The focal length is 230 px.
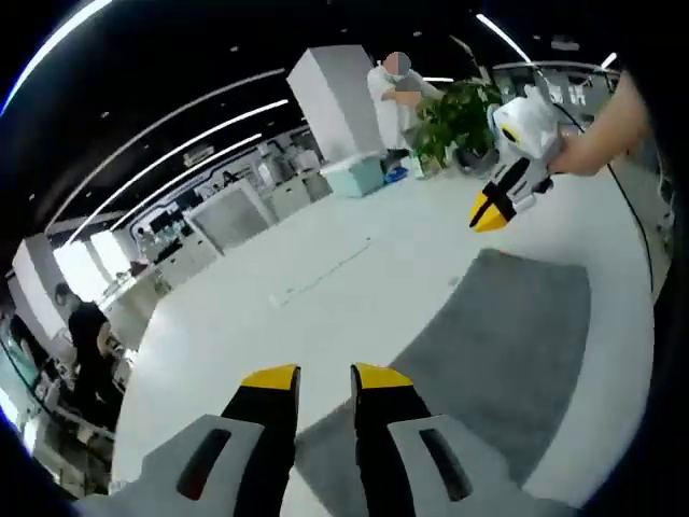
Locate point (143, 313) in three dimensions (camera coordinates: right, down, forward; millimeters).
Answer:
(-2542, 700, 2205)

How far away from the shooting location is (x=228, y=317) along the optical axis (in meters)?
0.473

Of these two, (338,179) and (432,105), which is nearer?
(432,105)

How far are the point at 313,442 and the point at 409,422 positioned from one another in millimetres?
180

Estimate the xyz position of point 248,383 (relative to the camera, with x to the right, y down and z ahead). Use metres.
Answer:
(-0.036, 0.051, 0.081)

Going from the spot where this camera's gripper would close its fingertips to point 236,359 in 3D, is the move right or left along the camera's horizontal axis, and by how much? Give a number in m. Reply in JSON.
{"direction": "left", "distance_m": 0.161}

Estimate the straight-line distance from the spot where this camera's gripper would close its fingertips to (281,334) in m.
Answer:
0.253

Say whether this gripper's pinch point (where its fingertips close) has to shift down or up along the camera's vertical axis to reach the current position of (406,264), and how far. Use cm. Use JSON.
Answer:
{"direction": "up", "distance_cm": 4.6}

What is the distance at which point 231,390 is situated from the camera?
0.273 m

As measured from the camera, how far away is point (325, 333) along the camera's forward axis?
1.038ft

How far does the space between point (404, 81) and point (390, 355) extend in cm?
163.6

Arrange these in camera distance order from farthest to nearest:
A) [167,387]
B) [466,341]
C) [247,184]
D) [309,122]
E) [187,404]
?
[309,122]
[247,184]
[167,387]
[187,404]
[466,341]

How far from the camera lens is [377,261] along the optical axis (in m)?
0.428

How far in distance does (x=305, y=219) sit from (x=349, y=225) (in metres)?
0.349

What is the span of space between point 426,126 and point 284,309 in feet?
2.498

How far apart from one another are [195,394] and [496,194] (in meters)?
0.544

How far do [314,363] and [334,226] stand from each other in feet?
1.614

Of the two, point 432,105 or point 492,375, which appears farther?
point 432,105

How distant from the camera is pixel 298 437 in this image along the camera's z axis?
0.601 feet

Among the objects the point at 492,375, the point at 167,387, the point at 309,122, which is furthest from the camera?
the point at 309,122

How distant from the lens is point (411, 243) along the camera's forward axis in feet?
1.397

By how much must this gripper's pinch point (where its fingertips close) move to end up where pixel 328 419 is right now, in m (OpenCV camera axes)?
(-0.002, 0.112, 0.070)

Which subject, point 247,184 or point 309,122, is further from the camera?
point 309,122

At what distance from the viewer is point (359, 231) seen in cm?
58.6

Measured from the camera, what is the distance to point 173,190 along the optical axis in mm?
4434

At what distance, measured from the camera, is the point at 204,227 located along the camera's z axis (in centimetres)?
108.2

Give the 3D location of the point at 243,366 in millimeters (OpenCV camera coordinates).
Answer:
(-141, 165, 312)
